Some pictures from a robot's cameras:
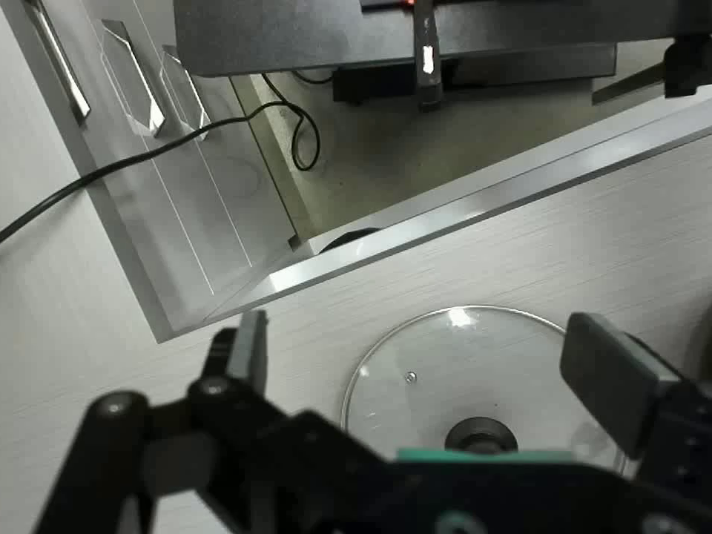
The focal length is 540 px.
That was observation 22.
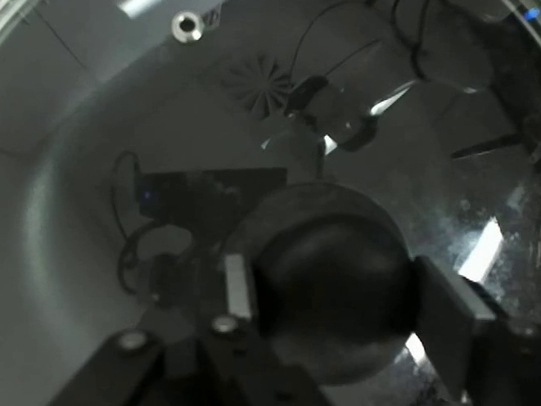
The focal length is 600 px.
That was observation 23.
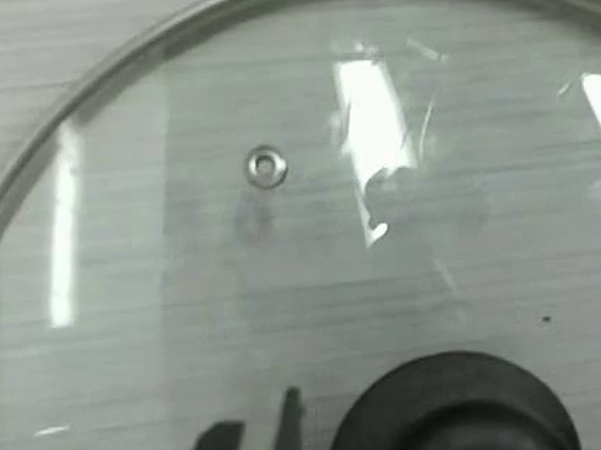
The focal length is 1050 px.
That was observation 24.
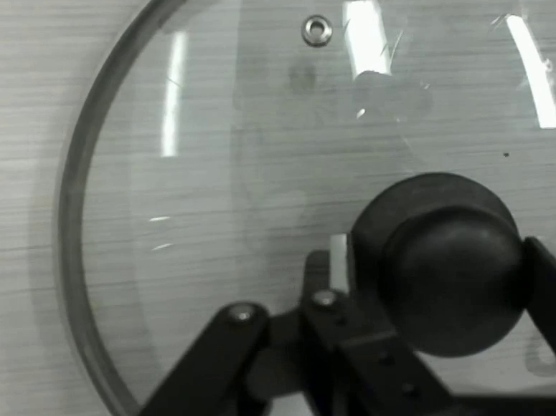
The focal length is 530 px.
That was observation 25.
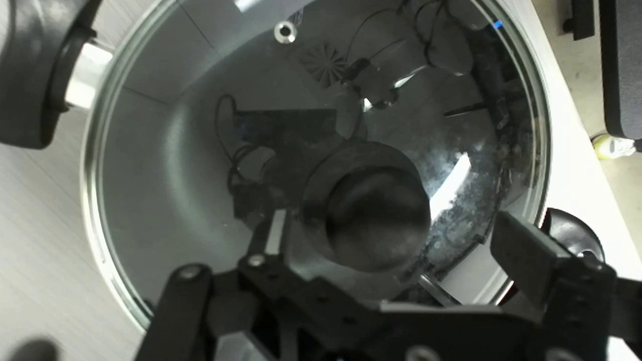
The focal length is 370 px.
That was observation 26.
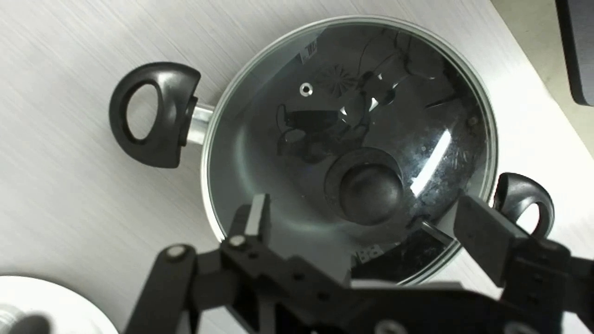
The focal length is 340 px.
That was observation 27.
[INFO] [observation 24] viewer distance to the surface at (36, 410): 26 cm
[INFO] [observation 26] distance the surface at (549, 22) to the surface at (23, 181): 168 cm
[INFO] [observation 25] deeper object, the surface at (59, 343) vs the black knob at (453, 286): the surface at (59, 343)
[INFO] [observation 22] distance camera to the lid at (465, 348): 50 cm
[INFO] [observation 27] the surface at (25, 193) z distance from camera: 37 cm
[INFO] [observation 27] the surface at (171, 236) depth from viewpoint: 40 cm
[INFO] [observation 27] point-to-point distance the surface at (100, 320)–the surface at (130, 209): 14 cm
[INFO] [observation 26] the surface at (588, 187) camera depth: 36 cm
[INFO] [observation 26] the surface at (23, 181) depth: 26 cm
